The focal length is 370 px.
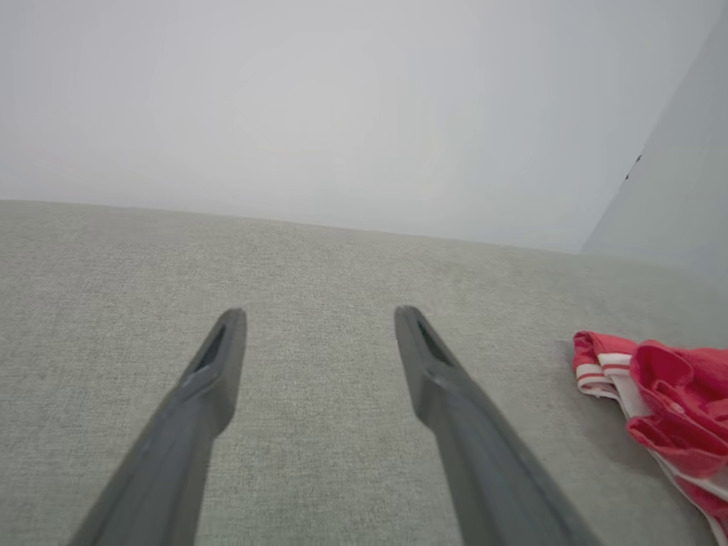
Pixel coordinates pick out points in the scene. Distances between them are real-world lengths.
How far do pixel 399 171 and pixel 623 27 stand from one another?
0.382 meters

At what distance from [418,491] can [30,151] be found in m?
0.576

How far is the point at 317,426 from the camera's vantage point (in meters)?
0.205

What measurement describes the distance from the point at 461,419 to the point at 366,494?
5.40 inches

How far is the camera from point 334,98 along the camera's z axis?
0.501 meters

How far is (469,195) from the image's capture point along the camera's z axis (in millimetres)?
649

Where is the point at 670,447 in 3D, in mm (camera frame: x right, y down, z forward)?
(169, 96, 221)

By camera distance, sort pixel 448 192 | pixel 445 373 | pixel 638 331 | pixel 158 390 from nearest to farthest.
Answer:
pixel 445 373
pixel 158 390
pixel 638 331
pixel 448 192

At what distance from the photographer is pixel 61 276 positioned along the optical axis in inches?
10.16

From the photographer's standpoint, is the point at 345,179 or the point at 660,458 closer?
the point at 660,458

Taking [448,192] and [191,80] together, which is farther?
[448,192]

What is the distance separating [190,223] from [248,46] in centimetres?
24.1

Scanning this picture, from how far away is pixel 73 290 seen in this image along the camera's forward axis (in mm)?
248

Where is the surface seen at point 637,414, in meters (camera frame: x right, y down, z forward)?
(0.163, 0.084, 0.239)

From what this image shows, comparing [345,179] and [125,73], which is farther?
[345,179]

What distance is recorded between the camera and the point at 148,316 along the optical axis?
24.1 centimetres

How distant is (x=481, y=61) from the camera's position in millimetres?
530

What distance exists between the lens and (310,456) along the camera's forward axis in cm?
19.2

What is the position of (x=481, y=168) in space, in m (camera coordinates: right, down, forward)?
(0.188, -0.171, 0.626)

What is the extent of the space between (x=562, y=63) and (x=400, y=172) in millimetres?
280

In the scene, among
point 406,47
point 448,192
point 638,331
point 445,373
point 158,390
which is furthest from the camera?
point 448,192

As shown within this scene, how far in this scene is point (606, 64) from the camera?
58.4 cm

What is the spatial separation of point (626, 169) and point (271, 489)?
2.592 feet
